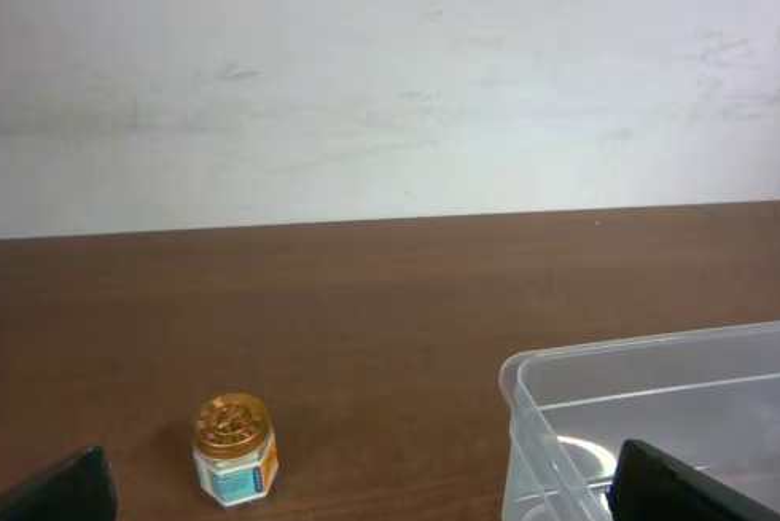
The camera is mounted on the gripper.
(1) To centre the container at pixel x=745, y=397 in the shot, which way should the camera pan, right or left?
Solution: right
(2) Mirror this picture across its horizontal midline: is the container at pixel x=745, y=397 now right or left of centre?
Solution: right
